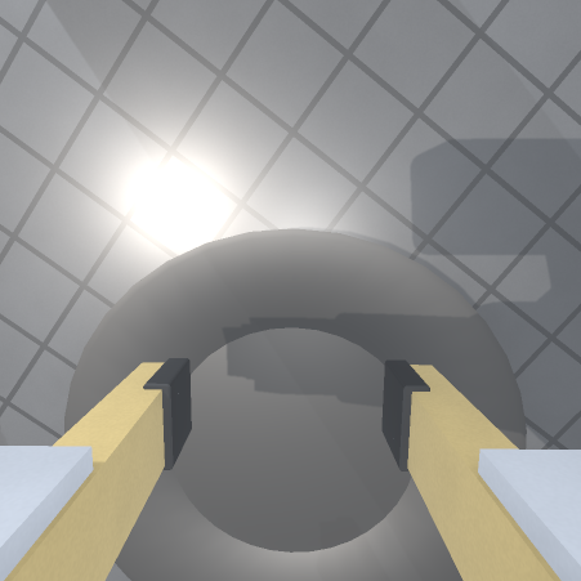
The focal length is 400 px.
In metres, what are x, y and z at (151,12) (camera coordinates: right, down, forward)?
(-0.056, -0.111, 0.158)

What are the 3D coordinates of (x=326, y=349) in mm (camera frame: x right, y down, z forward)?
(16, 27, 181)

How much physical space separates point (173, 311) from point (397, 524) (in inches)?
5.91

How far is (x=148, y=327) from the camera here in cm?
17.3

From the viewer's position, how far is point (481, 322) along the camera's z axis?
165mm

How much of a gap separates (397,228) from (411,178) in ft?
0.071

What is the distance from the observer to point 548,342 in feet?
0.592

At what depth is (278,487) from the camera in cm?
19.6

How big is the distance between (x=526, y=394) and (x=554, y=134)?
116 mm

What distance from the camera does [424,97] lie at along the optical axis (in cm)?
16.1

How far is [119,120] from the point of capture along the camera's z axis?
0.547 ft

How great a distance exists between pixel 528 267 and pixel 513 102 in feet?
0.227

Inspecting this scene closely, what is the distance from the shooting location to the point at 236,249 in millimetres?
162

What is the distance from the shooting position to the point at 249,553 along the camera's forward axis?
203 mm
